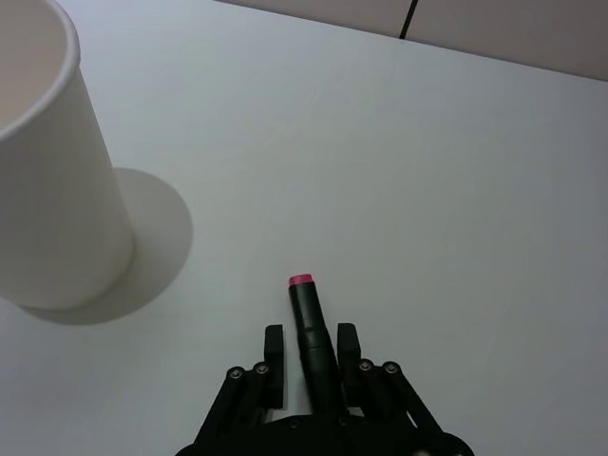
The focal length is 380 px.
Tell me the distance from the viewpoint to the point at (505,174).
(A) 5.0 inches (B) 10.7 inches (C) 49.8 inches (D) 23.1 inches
(B) 10.7 inches
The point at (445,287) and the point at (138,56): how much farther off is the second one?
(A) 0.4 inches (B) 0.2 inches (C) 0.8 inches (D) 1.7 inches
(D) 1.7 inches
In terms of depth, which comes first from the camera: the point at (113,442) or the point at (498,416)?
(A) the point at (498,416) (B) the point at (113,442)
(B) the point at (113,442)
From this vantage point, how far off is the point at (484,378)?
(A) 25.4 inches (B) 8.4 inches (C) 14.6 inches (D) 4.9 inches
(B) 8.4 inches
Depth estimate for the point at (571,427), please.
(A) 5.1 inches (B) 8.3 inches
(B) 8.3 inches
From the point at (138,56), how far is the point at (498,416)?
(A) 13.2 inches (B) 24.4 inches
(A) 13.2 inches
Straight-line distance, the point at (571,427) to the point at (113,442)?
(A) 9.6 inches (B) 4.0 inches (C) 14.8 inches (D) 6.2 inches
(A) 9.6 inches
